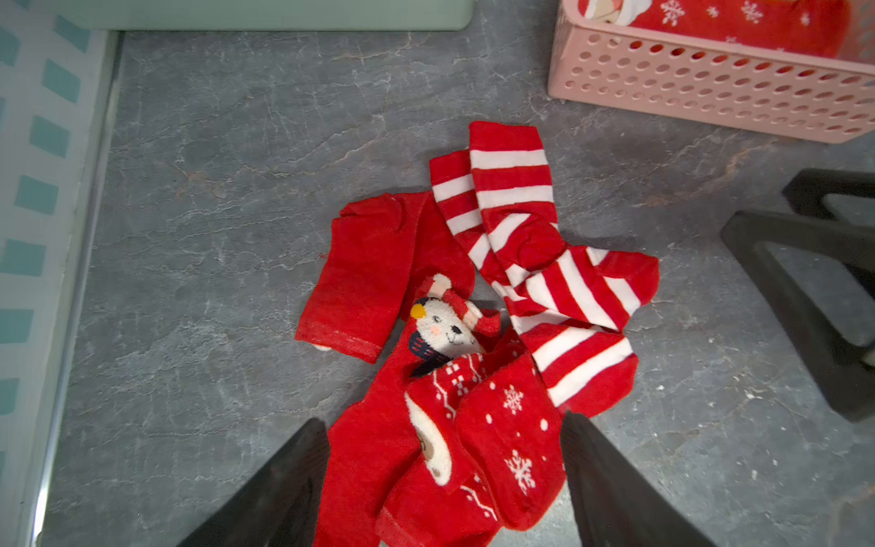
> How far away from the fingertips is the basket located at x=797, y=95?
About 13.6 in.
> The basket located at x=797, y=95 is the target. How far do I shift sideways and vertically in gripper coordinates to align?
Right 10.5 in and up 3.6 in.
